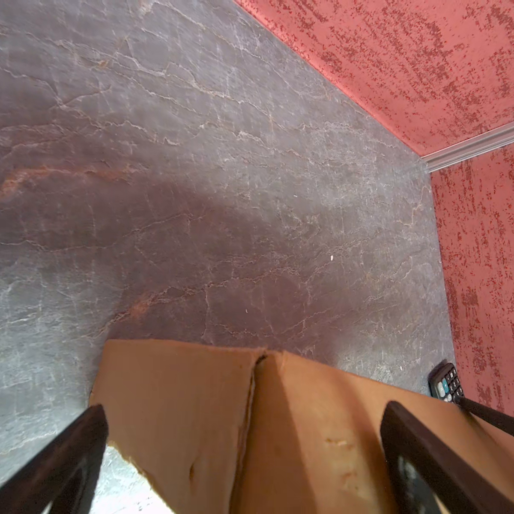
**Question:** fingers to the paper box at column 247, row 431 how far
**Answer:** ~0.9 cm.

